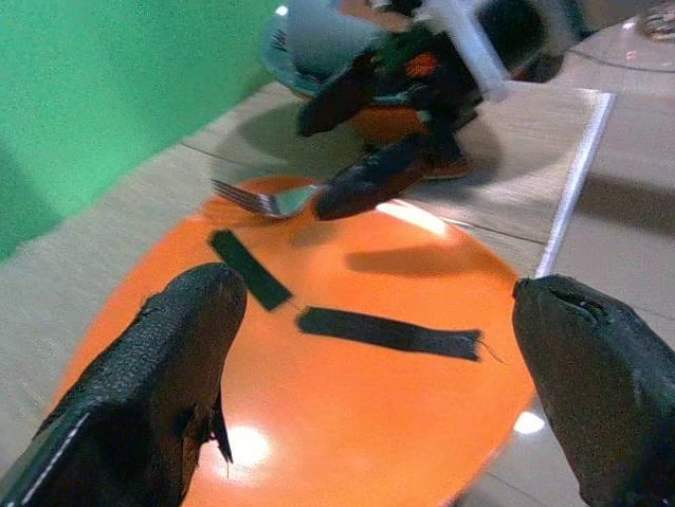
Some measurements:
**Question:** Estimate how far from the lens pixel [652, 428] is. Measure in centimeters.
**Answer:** roughly 6.0 centimeters

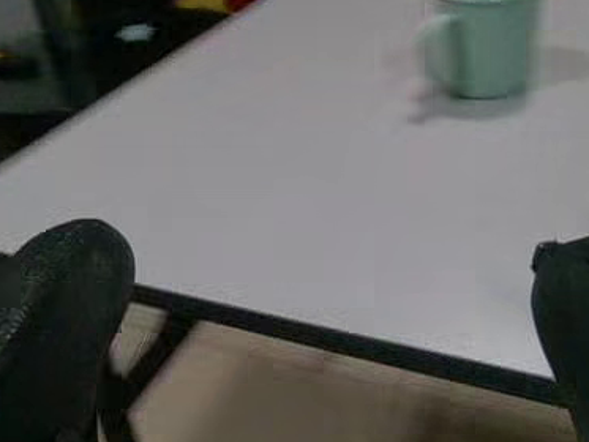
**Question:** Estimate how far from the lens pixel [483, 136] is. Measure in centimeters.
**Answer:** roughly 43.9 centimeters

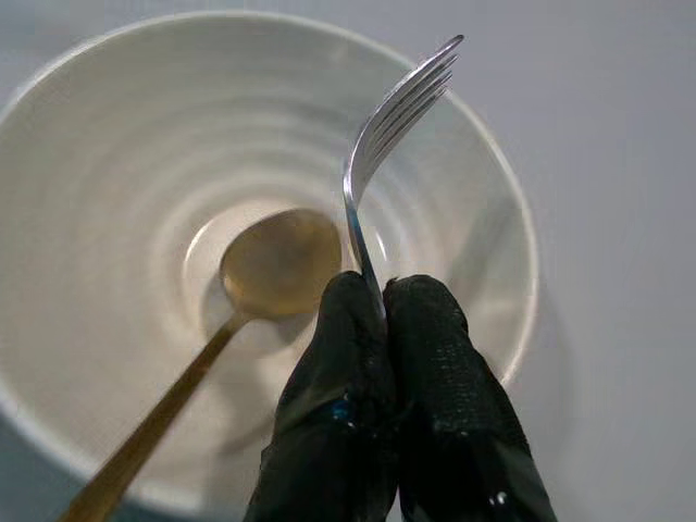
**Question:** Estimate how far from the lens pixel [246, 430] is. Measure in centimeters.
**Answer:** roughly 13.2 centimeters

